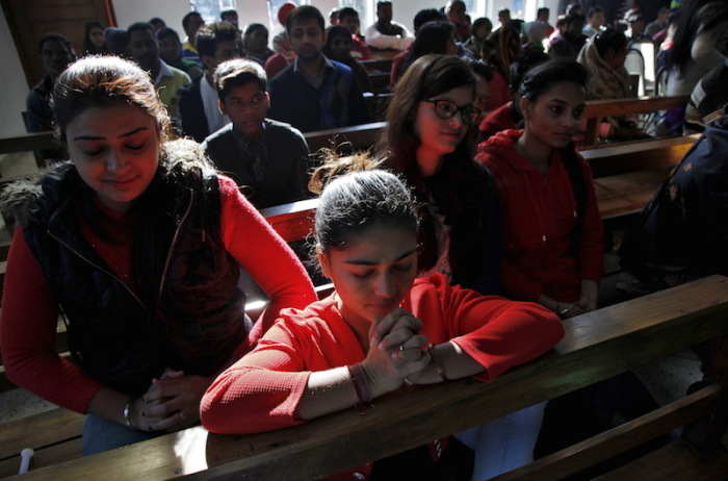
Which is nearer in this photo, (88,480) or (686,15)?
(88,480)

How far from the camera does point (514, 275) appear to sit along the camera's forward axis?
1.92 m

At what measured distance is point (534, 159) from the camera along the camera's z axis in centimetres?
195

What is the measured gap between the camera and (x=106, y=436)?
3.98 ft

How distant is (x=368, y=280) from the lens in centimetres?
101

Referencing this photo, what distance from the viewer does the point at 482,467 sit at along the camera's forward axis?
1.28 m

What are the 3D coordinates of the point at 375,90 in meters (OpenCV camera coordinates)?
(0.17, -2.14, 6.17)

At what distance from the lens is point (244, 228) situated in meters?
1.30

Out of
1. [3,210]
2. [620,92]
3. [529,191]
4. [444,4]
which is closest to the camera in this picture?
[3,210]

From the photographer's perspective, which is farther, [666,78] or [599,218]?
[666,78]

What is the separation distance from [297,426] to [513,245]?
140cm

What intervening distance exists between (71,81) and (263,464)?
3.36 feet

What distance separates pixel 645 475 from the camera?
145cm

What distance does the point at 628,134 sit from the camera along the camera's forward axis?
423 centimetres

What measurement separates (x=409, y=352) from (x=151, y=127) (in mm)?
914

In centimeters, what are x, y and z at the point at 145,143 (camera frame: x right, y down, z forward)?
(-59, -26, 116)

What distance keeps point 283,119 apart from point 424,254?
2.06 metres

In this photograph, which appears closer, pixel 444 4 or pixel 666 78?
pixel 666 78

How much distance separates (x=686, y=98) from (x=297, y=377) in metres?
4.51

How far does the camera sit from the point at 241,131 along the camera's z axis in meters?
2.28

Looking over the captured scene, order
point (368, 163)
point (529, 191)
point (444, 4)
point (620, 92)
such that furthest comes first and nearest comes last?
1. point (444, 4)
2. point (620, 92)
3. point (529, 191)
4. point (368, 163)

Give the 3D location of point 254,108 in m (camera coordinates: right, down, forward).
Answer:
(-0.57, -0.68, 2.24)

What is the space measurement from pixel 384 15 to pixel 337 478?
808cm
